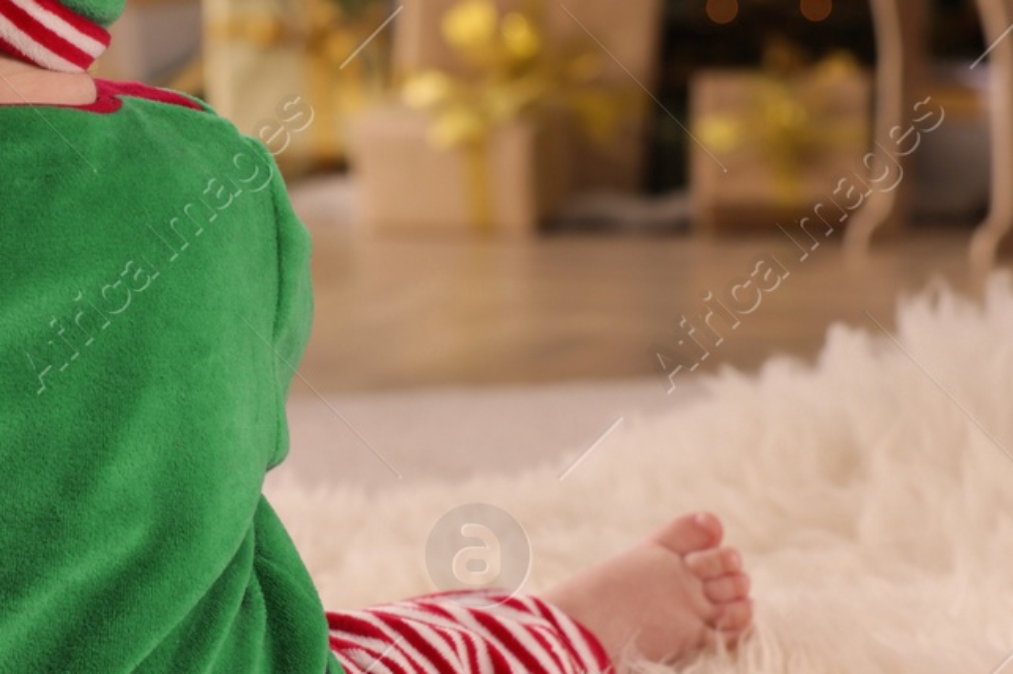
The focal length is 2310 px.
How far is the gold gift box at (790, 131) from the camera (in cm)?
303.7
